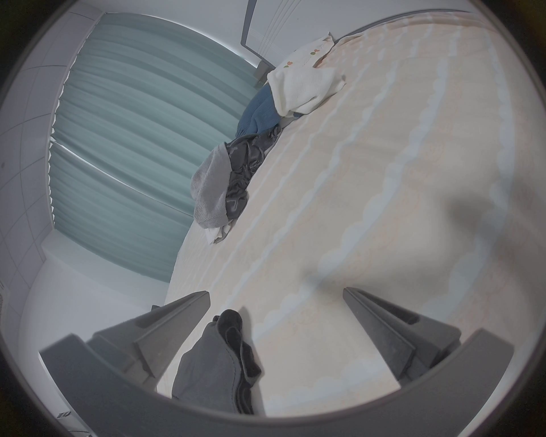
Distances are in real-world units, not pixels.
Distance from the spot at (186,227) to the spot at (236,237)? No need to be exact.
1.76 m
What's the camera's distance to the spot at (277,101)? No need to be exact.
0.25 m
What distance is the spot at (350,176) from the camera at? No need to be exact.
0.13 m
The spot at (254,220) — depth? No need to be exact.
0.26 m
